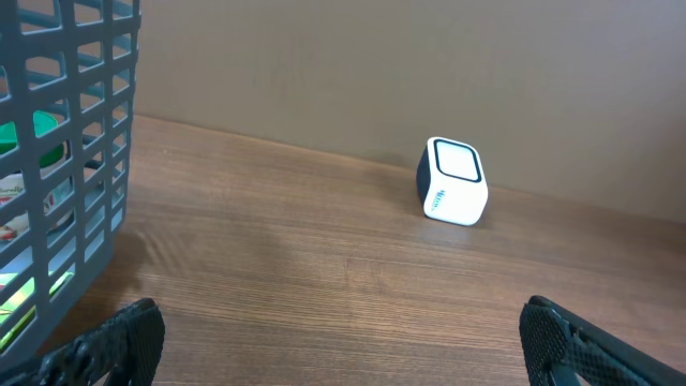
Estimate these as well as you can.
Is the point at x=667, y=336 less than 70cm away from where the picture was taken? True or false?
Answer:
True
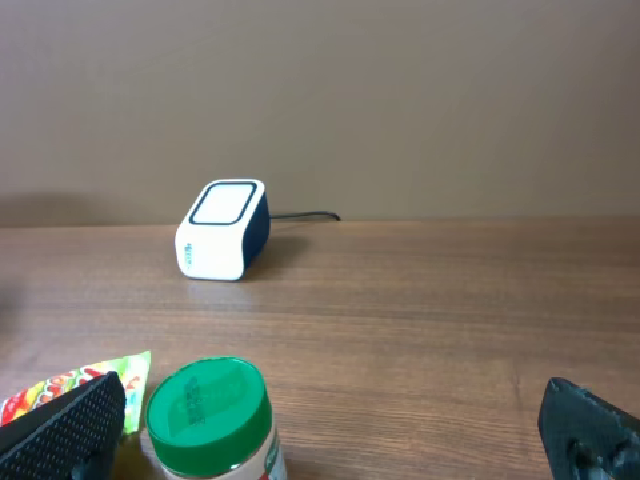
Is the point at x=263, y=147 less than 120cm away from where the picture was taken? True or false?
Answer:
True
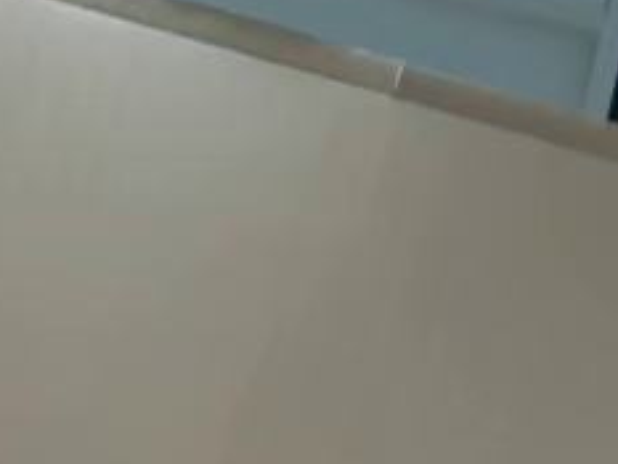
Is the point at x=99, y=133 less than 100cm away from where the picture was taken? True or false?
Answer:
True
